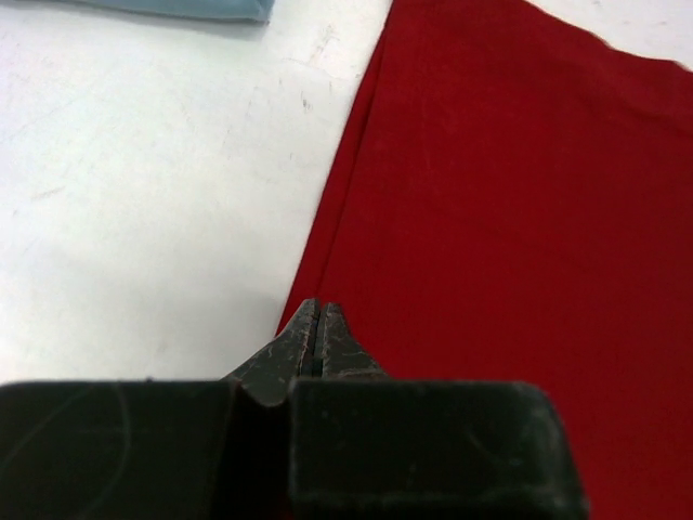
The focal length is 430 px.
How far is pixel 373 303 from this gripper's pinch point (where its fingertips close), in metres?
0.062

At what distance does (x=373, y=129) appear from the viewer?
22.0 centimetres

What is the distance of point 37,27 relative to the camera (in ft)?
0.730

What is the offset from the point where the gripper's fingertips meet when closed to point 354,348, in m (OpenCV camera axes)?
(0.009, 0.003, -0.050)

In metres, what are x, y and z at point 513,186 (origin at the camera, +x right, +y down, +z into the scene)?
(0.090, -0.040, 0.218)

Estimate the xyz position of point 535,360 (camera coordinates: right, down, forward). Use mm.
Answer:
(97, 47, 207)

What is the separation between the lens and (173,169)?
0.214m

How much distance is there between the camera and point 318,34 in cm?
22.9

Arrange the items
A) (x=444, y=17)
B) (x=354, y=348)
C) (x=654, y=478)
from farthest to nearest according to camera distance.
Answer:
(x=444, y=17) > (x=654, y=478) > (x=354, y=348)

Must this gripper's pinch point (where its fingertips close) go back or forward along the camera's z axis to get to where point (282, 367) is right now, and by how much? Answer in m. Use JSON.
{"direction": "back", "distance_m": 0.063}

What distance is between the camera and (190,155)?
216mm

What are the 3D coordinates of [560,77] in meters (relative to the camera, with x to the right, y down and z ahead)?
(0.120, -0.101, 0.227)

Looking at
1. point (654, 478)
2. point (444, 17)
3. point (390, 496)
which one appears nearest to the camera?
point (390, 496)

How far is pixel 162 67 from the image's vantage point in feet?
0.728

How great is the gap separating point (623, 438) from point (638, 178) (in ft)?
0.431

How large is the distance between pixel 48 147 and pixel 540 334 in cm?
26.5

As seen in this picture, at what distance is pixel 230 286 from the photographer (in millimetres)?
206

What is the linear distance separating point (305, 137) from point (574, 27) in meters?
0.163

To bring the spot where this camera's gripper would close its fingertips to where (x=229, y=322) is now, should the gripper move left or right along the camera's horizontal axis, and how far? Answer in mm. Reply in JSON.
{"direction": "left", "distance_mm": 47}

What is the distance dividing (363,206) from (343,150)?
0.104ft

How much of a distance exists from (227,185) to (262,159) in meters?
0.022

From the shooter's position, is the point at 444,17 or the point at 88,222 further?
the point at 444,17

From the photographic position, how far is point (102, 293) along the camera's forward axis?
204 millimetres

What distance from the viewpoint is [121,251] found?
0.207m

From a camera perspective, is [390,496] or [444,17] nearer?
[390,496]

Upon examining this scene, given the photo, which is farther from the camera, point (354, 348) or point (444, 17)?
point (444, 17)
